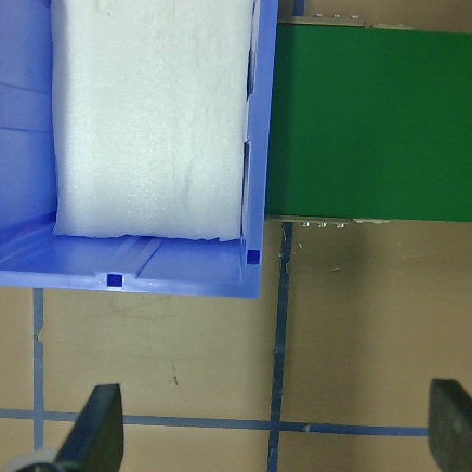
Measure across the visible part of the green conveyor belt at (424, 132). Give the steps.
True size: about 14.6 cm
Edge pixels: (420, 218), (430, 32)
Apparent size = sqrt((430 - 420)^2 + (218 - 32)^2) = 186 px
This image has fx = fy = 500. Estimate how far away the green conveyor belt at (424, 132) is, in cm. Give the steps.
Distance = focal length * true size / apparent size = 500 * 14.6 / 186 = 39.2 cm
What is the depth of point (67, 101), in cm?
43.3
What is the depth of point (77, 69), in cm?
43.0
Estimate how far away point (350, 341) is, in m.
0.498
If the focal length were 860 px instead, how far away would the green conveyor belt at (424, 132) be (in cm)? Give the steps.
Distance = focal length * true size / apparent size = 860 * 14.6 / 186 = 67.5 cm
